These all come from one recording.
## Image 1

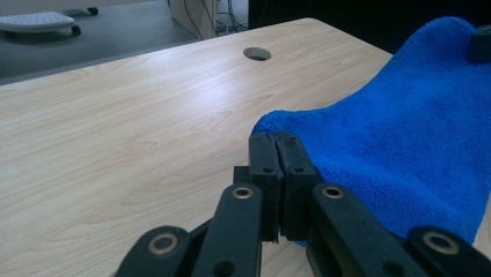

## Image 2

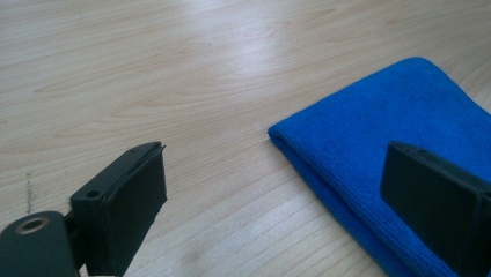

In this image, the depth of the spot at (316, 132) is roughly 7 inches.
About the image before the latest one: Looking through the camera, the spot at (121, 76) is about 14 inches away.
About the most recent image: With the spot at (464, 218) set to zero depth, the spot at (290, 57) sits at 7 inches.
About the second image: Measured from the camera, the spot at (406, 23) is 12 inches away.
